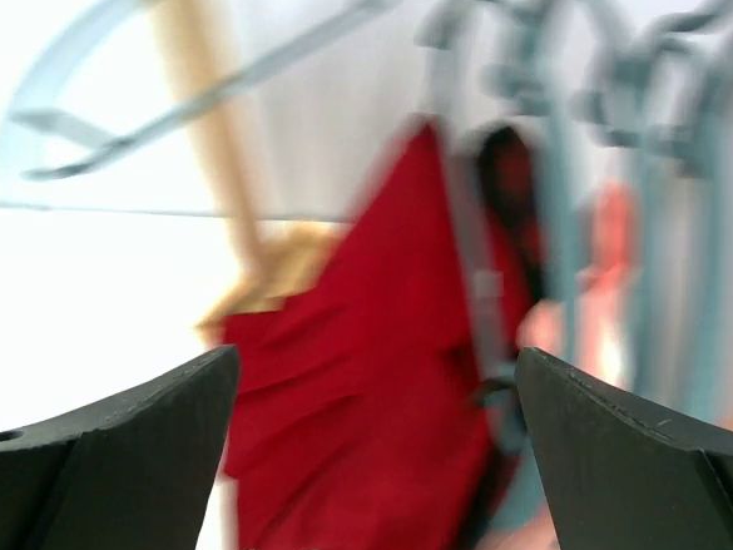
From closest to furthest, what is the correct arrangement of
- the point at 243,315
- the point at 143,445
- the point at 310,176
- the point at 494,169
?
1. the point at 143,445
2. the point at 494,169
3. the point at 243,315
4. the point at 310,176

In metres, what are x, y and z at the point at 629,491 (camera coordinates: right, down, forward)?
(0.056, 0.046, 0.101)

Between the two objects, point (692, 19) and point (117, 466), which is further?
point (692, 19)

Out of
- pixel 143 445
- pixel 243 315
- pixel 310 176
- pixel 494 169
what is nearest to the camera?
pixel 143 445

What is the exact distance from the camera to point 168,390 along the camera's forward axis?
0.10 metres

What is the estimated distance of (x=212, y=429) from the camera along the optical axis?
0.13m

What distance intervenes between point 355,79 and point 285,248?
26.5 cm

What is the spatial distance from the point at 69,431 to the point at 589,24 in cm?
62.6

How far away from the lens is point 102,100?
0.67m

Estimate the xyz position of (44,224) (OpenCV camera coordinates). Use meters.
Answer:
(-0.516, -0.080, 0.791)

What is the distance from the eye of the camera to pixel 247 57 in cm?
60.7

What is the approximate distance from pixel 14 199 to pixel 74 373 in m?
0.37

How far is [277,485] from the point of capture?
46.9 cm

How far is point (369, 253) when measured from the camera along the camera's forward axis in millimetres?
475

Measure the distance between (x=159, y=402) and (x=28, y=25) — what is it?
2.220 feet

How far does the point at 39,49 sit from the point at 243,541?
619mm

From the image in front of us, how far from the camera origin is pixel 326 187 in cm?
78.9

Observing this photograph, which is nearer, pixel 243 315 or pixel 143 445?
pixel 143 445

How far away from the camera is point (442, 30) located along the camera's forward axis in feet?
1.79

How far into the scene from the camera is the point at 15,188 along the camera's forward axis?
0.81m

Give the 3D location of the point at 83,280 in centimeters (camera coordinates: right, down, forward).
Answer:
(-42.1, 0.8, 73.4)

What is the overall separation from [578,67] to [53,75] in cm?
65.8

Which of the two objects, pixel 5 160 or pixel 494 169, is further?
pixel 5 160
